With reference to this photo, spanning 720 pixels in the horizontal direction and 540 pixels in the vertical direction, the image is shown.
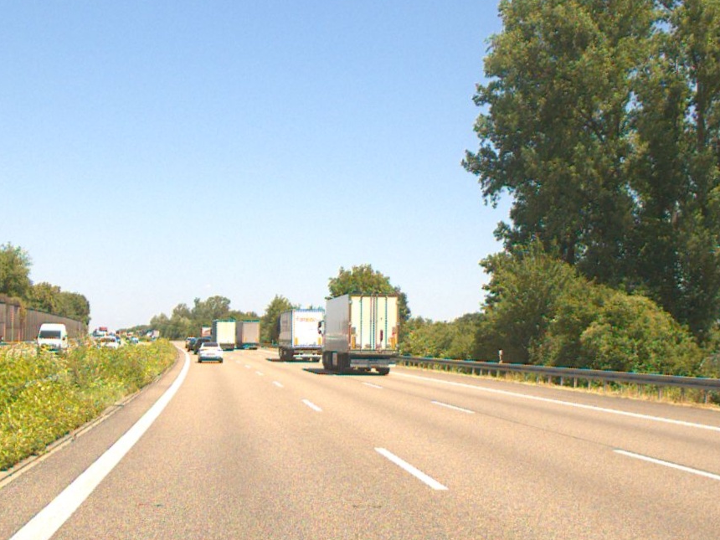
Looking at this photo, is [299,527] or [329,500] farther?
[329,500]

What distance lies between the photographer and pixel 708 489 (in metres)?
15.4

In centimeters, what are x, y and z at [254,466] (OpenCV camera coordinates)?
(-138, 244, 1744)

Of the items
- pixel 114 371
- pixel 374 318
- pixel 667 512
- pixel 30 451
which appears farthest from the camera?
pixel 374 318

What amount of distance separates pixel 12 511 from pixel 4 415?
298 inches

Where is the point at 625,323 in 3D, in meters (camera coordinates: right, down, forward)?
(11.33, 2.21, 58.65)

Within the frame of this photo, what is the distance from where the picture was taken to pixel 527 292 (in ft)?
240

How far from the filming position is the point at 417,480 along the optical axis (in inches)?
626

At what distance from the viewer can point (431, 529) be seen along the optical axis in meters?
11.6

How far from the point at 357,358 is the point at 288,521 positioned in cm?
5601

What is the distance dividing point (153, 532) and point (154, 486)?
12.1 feet

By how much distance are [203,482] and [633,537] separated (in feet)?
19.0

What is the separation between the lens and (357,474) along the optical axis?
1644cm

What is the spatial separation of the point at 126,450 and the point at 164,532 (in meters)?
8.95

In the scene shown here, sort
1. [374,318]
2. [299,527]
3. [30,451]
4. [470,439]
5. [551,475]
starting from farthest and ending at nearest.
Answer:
1. [374,318]
2. [470,439]
3. [30,451]
4. [551,475]
5. [299,527]

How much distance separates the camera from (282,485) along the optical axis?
49.6ft

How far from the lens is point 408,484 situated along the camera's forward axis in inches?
605

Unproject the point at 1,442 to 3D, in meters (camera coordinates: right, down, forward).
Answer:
(-4.59, 2.09, 16.97)

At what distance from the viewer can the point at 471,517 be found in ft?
40.5

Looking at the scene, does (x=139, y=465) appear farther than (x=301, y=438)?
No

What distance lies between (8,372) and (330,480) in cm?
995

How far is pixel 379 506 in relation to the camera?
13.3 metres

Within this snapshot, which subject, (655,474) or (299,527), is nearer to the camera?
(299,527)
